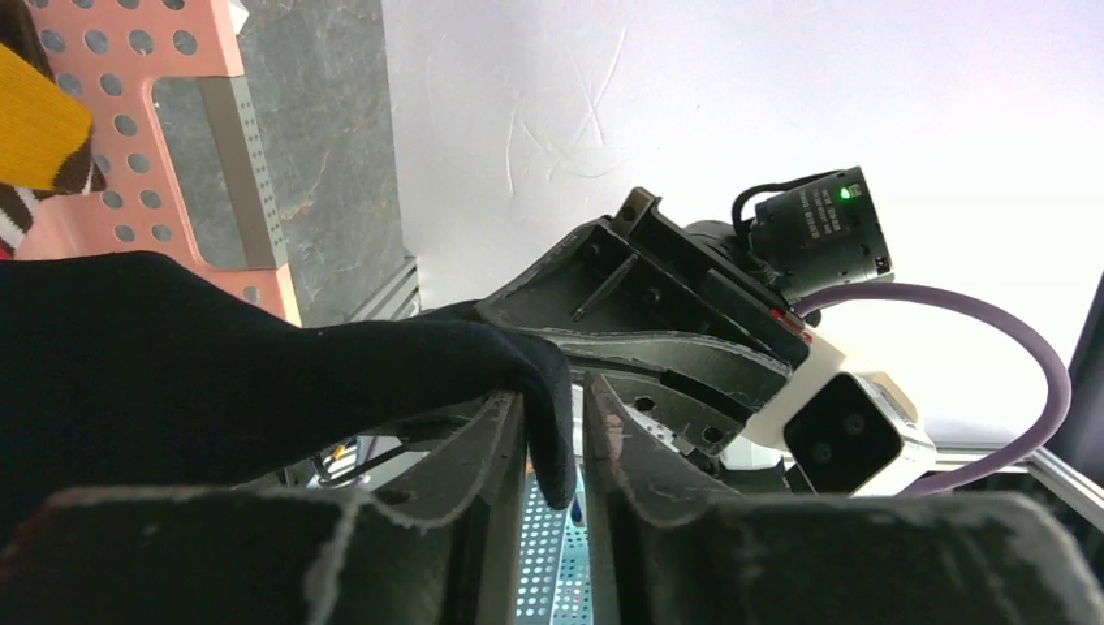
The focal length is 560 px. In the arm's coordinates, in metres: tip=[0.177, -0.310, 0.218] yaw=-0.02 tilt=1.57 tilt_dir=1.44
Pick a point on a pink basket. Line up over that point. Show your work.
Pink basket: at (86, 224)
Spot straight below the gripper: (234, 391)
Error right in the picture ≈ 0.033 m, ignoring height (the point only appears left of the landing spot because of the viewpoint)
Error up in the picture ≈ 0.095 m
Picture right, in the arm's axes = (cos(yaw), sin(yaw)) = (cos(-0.02), sin(-0.02)) = (1.000, -0.020)
Picture up, in the arm's axes = (-sin(yaw), cos(yaw)) = (0.020, 1.000)
Move = error right * picture right + error up * picture up = 0.033 * (1.000, -0.020) + 0.095 * (0.020, 1.000) = (0.035, 0.094) m
Goal = tip + move = (0.177, -0.310) + (0.035, 0.094) = (0.212, -0.216) m
Distance to move = sqrt(0.035^2 + 0.094^2) = 0.100 m
Already lined up (within 0.02 m)? 0.100 >= 0.02, so no
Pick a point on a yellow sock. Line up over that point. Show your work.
Yellow sock: at (43, 117)
Spot straight below the gripper: (234, 391)
Error right in the picture ≈ -0.024 m
Error up in the picture ≈ 0.089 m
Picture right, in the arm's axes = (cos(yaw), sin(yaw)) = (cos(-0.02), sin(-0.02)) = (1.000, -0.020)
Picture up, in the arm's axes = (-sin(yaw), cos(yaw)) = (0.020, 1.000)
Move = error right * picture right + error up * picture up = -0.024 * (1.000, -0.020) + 0.089 * (0.020, 1.000) = (-0.022, 0.089) m
Goal = tip + move = (0.177, -0.310) + (-0.022, 0.089) = (0.155, -0.221) m
Distance to move = sqrt((-0.022)^2 + 0.089^2) = 0.092 m
Already lined up (within 0.02 m)? 0.092 >= 0.02, so no
